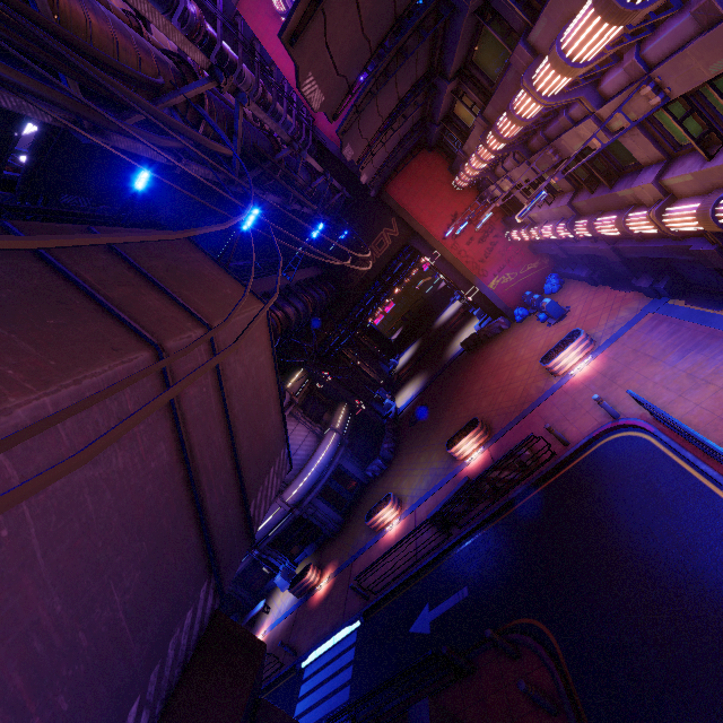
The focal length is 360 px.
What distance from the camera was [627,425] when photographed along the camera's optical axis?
11.7m

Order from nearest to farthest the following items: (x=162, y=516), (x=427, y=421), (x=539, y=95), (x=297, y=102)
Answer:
(x=162, y=516) → (x=539, y=95) → (x=297, y=102) → (x=427, y=421)

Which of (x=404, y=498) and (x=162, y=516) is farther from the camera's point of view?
(x=404, y=498)

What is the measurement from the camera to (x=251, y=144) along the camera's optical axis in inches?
402

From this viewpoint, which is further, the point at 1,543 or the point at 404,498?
the point at 404,498

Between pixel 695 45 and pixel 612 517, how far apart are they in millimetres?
10498

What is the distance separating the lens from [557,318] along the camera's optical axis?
20.0 metres

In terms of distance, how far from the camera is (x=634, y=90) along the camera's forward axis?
22.7 ft

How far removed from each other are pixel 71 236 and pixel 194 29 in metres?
13.4

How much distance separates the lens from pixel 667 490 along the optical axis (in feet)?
30.9

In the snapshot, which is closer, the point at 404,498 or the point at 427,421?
the point at 404,498

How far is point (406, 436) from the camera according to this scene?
87.0ft

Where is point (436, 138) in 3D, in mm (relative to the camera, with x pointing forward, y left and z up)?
(20547, -4270, 12681)

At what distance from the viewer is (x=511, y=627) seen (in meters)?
10.3

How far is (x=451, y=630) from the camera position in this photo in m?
11.8

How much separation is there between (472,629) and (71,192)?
1964cm

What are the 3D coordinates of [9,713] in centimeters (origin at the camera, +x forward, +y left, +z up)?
(319, 310, -310)

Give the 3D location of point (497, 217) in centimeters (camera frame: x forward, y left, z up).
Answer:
(2327, -876, 927)

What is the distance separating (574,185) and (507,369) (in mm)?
10153

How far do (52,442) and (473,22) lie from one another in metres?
13.6

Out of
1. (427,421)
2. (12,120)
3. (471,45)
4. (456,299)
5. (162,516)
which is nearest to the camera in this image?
(162,516)

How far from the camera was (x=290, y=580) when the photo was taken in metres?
24.9

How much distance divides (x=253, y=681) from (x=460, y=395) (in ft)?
64.8
